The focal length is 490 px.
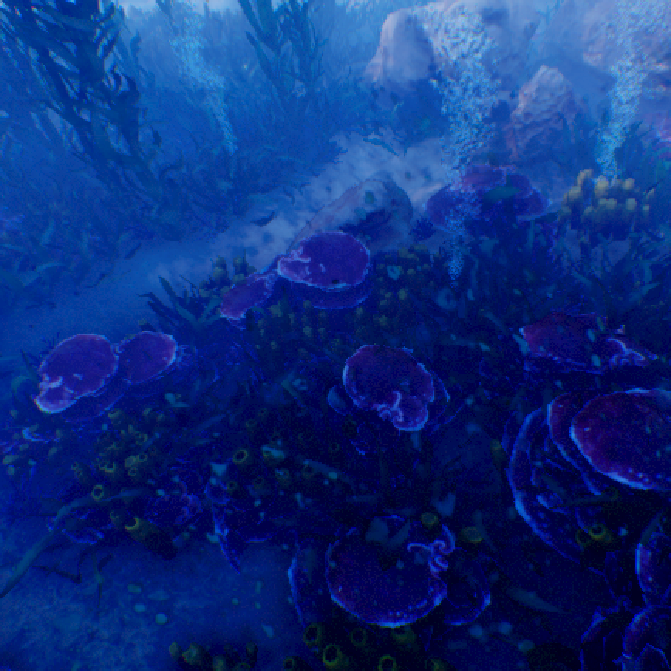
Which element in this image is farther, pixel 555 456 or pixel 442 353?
pixel 442 353

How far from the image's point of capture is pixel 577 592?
3536mm

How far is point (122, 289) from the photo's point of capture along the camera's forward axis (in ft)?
25.6

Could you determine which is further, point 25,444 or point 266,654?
point 25,444

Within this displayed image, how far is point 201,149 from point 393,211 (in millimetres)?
3619

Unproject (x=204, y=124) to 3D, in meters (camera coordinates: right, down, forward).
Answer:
(-2.67, -4.37, 10.38)

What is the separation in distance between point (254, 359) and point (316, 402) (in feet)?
4.43

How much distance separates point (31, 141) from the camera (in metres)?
8.77

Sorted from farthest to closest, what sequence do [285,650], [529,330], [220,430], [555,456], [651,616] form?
1. [220,430]
2. [529,330]
3. [285,650]
4. [555,456]
5. [651,616]

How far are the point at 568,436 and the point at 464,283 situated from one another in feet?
10.1

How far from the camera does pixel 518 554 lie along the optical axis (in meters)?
3.97

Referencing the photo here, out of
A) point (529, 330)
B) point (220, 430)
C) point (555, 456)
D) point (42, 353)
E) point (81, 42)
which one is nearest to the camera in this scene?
point (555, 456)

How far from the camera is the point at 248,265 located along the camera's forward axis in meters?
7.43

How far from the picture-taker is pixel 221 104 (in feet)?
30.9

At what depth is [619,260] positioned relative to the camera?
5.98 metres

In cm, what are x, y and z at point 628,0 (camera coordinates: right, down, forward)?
(568, -648, 919)

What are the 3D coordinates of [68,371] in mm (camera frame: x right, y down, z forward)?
(-3016, 410, 5839)

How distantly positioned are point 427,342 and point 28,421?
196 inches

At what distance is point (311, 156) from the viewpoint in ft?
32.6

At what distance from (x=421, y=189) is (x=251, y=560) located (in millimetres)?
7054

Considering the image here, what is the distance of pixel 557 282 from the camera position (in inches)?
235

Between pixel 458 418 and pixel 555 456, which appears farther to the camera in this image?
pixel 458 418

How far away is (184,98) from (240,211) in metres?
4.09
